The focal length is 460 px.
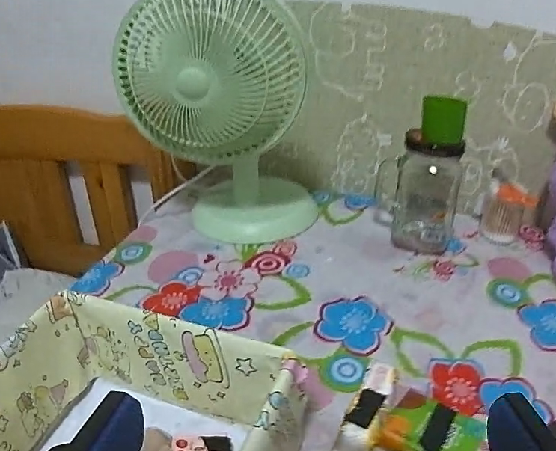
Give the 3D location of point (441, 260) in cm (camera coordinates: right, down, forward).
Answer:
(19.7, 4.0, 53.1)

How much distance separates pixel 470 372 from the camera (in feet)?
1.217

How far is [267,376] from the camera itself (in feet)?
0.926

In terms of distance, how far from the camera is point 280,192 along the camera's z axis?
64.8cm

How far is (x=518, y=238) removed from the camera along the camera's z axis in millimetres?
574

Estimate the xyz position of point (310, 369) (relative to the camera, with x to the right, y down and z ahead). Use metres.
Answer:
(0.027, 0.125, 0.386)

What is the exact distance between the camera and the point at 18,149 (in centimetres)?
84.2

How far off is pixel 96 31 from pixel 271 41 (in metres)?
0.445

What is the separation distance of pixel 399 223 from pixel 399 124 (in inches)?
6.45

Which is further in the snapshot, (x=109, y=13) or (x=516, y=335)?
(x=109, y=13)

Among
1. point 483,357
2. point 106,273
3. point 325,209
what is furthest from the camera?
point 325,209

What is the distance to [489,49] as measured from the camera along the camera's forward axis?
53.4 centimetres

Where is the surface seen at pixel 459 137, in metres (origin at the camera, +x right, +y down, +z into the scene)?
(0.199, -0.102, 0.481)

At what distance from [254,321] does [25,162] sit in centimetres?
69.3

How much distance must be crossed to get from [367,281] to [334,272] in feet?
0.128

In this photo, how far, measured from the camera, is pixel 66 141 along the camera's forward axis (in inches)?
31.11

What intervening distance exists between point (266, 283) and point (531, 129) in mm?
415

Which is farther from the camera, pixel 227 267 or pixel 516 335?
pixel 227 267

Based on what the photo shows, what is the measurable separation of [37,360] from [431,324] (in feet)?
1.166

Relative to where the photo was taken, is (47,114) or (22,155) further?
(22,155)

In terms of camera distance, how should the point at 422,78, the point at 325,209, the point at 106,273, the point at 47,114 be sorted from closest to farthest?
1. the point at 106,273
2. the point at 422,78
3. the point at 325,209
4. the point at 47,114

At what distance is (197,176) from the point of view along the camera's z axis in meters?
0.745

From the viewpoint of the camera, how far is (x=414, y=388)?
35.6 centimetres
